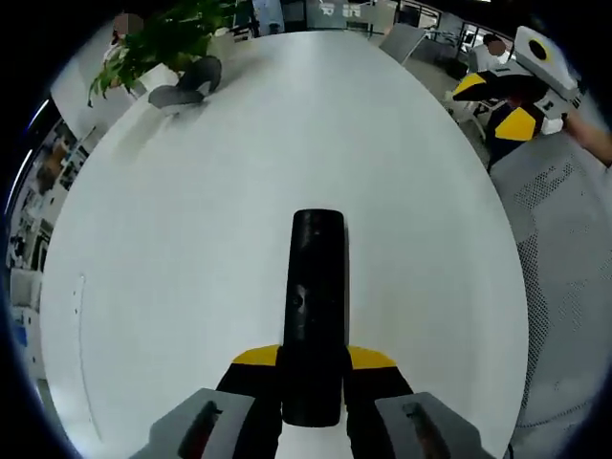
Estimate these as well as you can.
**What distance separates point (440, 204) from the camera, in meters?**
Somewhere near 0.168 meters.

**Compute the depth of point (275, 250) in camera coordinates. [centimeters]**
Around 15.4 centimeters.

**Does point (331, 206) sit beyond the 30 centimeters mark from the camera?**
no

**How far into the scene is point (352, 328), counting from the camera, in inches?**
Roughly 5.2 inches from the viewpoint.

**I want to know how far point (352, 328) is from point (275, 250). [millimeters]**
Around 81 millimeters, point to point.

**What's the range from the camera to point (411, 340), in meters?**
It's about 0.125 meters away.

